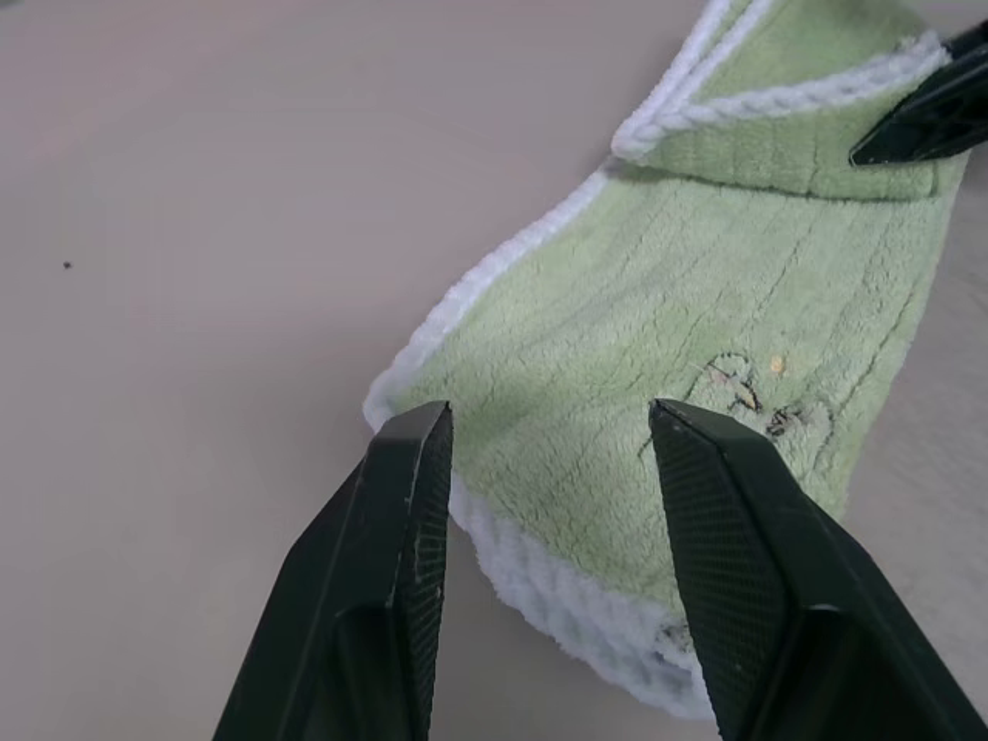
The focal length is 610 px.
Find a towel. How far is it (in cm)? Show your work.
Position in the image: (695, 295)
Edges: (556, 207), (878, 410)
Span in the image = sqrt((878 - 556)**2 + (410 - 207)**2) = 381 px
Actual span ~ 11.3 cm
Depth = focal length * actual span / span in the image = 610 * 11.3 / 381 = 18.1 cm
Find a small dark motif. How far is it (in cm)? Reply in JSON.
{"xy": [757, 405], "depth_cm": 15.0}
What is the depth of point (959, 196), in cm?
19.6
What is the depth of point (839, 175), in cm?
19.4
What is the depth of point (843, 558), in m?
0.062
